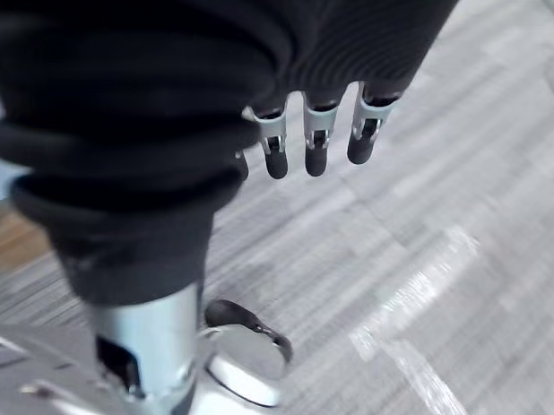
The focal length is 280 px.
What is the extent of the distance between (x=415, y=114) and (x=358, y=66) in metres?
0.795

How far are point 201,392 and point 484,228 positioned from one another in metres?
0.707

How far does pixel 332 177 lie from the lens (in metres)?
0.673

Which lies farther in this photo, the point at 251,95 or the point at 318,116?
the point at 318,116

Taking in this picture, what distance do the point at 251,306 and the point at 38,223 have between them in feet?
1.664

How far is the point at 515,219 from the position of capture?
686 mm

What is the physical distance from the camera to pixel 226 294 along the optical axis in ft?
1.786

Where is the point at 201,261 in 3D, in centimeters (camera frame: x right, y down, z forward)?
(-2.5, 1.8, 9.3)

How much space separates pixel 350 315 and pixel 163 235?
0.554m

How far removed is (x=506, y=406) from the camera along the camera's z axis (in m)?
0.519

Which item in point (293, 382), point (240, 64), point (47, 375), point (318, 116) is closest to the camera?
point (240, 64)

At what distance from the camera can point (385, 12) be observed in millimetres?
76

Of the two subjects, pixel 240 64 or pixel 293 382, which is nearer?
pixel 240 64

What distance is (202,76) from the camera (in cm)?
5.9

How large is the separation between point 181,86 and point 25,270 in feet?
2.145

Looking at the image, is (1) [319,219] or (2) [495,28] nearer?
(1) [319,219]

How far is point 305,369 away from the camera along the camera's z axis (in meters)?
0.505

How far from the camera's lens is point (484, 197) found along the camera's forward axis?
700mm

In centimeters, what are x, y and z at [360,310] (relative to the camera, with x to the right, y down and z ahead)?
(16.6, 20.5, 55.8)

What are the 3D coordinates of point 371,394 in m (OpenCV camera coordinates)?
(0.170, 0.339, 0.502)

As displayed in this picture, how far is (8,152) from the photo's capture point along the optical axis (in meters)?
0.064

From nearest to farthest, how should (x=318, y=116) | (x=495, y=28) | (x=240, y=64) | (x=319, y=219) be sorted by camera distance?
1. (x=240, y=64)
2. (x=318, y=116)
3. (x=319, y=219)
4. (x=495, y=28)
